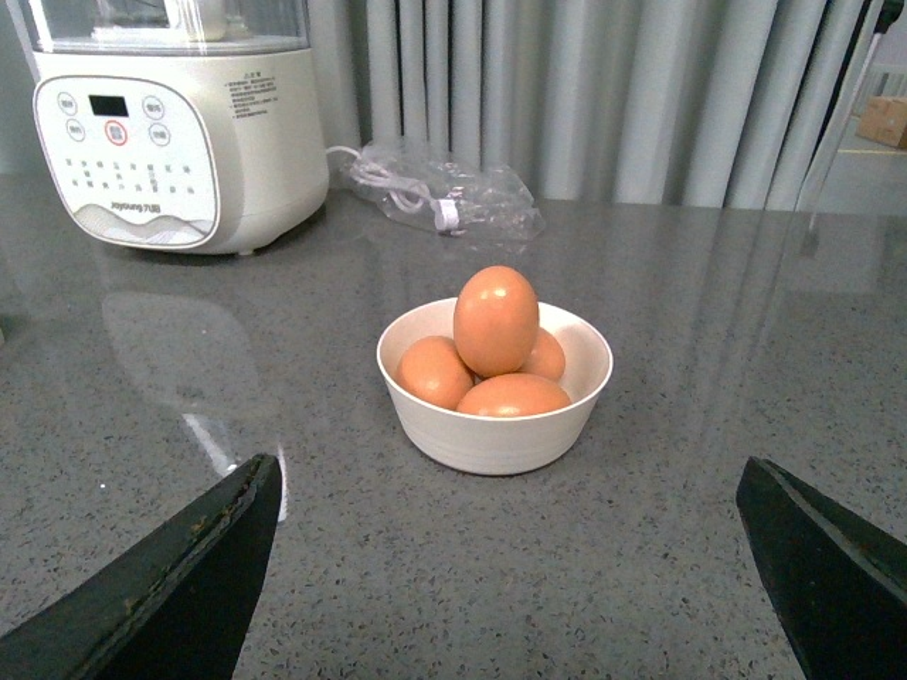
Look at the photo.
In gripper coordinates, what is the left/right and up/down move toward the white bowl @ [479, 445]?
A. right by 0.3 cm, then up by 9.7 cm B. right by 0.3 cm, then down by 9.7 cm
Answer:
B
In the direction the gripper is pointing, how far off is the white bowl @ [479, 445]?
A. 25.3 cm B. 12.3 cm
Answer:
B
